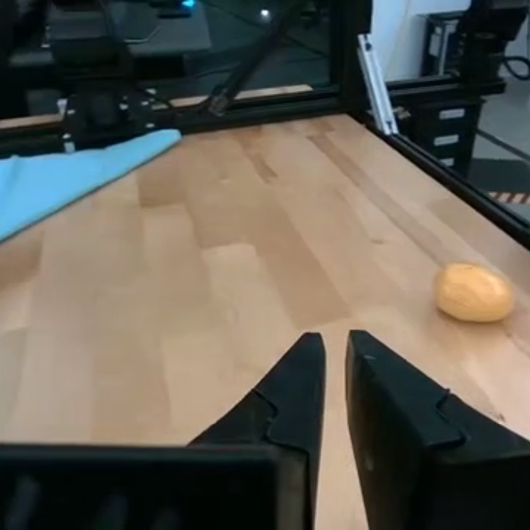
Prompt: Is the tan potato-like toy at <471, 292> on the left or right of the gripper as seen in the photo?
Response: right

Prompt: Please estimate how far the tan potato-like toy at <471, 292> lies ahead of the gripper tips along its pointing axis. [cm]
Response: 21.5

